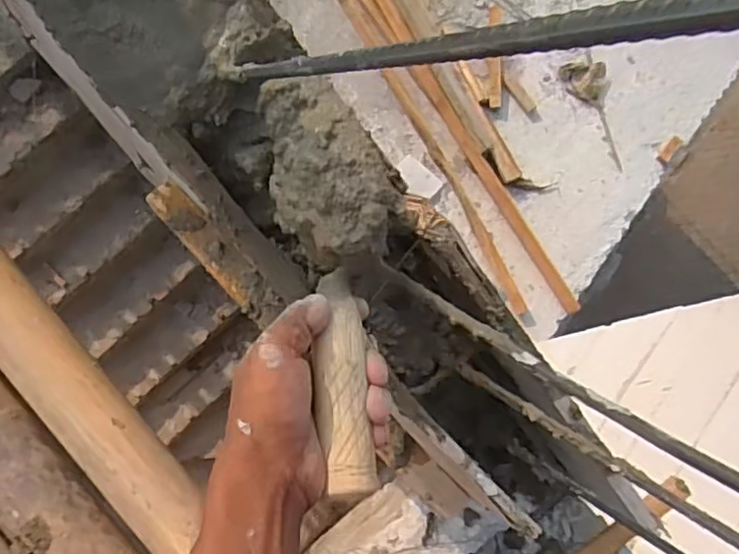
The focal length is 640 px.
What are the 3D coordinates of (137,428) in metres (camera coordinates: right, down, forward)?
(-0.236, 0.154, 0.633)

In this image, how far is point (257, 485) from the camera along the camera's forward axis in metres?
0.327

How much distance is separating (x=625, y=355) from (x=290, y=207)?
1459 mm

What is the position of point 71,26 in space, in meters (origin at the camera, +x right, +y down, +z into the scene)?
(-0.204, -0.172, 0.424)

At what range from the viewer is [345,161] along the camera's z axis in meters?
0.387

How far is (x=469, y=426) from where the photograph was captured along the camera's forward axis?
69.4cm

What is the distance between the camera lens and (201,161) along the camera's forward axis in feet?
1.565

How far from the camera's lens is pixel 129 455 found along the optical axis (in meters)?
0.620

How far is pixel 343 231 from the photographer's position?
38.5 cm

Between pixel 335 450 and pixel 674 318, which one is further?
pixel 674 318

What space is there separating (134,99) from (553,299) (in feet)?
8.596

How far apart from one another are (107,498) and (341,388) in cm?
38.6

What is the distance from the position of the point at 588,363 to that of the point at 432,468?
1.426 meters

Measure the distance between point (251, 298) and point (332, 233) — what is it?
230mm

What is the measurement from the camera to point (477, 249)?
2882mm

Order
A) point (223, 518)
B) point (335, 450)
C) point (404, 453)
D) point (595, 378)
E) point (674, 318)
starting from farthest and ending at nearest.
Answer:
point (595, 378), point (674, 318), point (404, 453), point (335, 450), point (223, 518)

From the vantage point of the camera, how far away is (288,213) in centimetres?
41.3

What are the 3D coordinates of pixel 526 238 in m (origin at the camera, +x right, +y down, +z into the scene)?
(0.704, -0.175, 2.905)

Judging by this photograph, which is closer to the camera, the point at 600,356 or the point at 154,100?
the point at 154,100

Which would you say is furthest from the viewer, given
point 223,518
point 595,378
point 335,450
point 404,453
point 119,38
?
point 595,378

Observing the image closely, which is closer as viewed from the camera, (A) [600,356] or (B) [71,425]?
(B) [71,425]

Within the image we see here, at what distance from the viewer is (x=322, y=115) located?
40.3 centimetres

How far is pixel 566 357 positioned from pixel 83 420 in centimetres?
173.4
